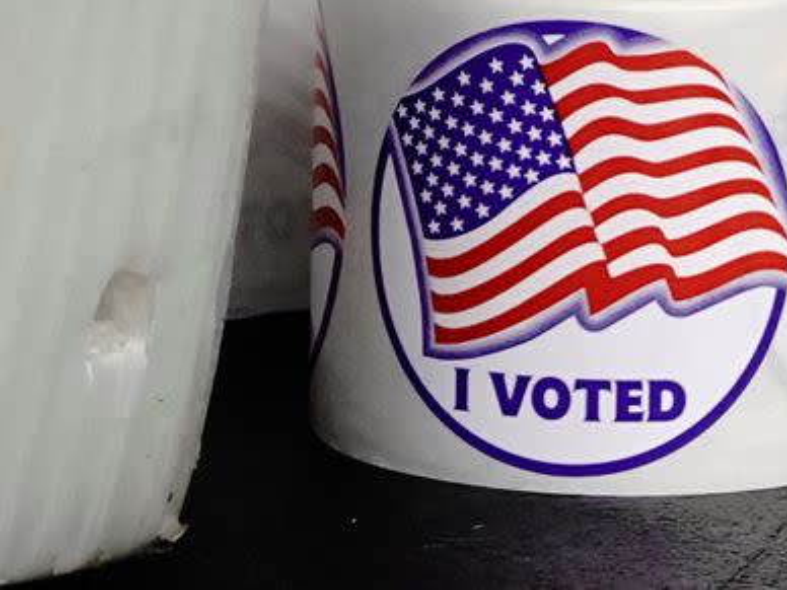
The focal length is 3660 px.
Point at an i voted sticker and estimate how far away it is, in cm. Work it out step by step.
Pixel: (577, 246)
Opposite edges: (540, 23), (617, 469)
Apparent size = sqrt((617 - 540)^2 + (469 - 23)^2) = 453 px
Actual size ≈ 5.2 cm
Depth = focal length * actual size / apparent size = 3660 * 5.2 / 453 = 42.0 cm
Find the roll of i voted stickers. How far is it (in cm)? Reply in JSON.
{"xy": [627, 175], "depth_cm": 42.0}
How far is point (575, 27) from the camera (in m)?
0.418
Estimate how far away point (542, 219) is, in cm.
42.1
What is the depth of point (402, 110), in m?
0.427
